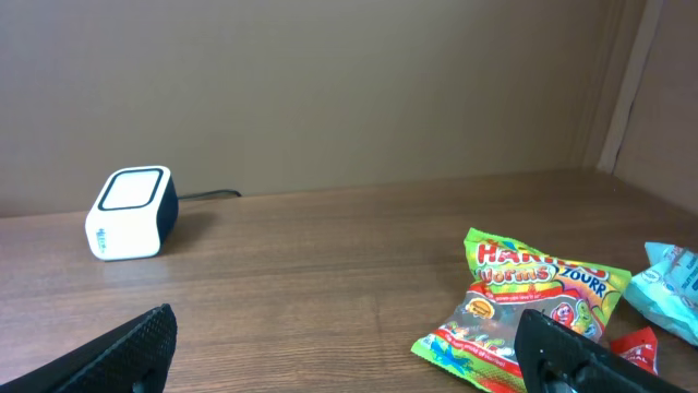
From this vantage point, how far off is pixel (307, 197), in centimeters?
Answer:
61.0 centimeters
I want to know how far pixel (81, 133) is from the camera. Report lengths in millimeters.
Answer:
554 millimeters
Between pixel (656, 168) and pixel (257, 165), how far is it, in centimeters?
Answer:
65.8 centimeters
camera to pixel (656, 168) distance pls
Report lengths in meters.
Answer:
0.571 meters
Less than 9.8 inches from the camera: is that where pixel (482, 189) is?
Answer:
no
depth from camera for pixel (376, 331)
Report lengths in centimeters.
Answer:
33.4 centimeters
